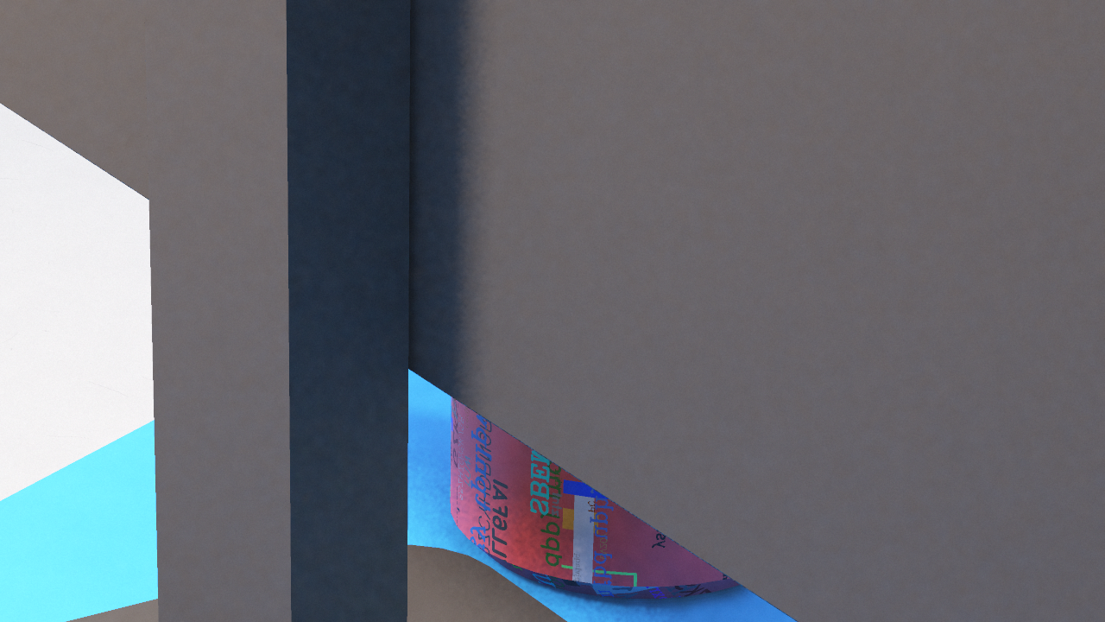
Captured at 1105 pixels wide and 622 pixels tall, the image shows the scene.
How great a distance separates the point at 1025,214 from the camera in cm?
51.1

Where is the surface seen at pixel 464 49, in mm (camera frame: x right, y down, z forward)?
(-15, -46, 635)

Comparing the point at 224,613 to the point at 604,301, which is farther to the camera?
the point at 224,613

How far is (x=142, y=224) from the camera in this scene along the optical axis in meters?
2.84

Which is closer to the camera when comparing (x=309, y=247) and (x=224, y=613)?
(x=309, y=247)

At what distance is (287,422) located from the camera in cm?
66.0

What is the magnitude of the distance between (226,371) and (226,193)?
36 millimetres

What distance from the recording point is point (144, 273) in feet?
8.99

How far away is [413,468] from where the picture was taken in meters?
0.92

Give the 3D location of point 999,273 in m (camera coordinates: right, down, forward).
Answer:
(0.064, -0.005, 0.518)

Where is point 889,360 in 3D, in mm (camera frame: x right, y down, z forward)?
(50, 7, 545)

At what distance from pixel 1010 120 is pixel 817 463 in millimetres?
79

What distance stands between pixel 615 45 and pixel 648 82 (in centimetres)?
1.0

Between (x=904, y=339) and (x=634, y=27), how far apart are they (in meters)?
0.08

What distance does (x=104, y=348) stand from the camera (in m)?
2.60

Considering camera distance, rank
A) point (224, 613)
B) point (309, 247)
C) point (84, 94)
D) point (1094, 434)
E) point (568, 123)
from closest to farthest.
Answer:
1. point (1094, 434)
2. point (568, 123)
3. point (309, 247)
4. point (224, 613)
5. point (84, 94)

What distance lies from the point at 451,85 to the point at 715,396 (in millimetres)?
87

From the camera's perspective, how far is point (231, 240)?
666 mm

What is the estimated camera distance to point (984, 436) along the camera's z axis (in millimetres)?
528

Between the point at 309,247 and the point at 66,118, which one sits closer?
the point at 309,247

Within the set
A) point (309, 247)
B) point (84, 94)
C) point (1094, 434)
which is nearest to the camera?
point (1094, 434)

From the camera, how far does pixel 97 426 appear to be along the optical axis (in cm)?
247.1

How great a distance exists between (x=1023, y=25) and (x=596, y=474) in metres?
0.15
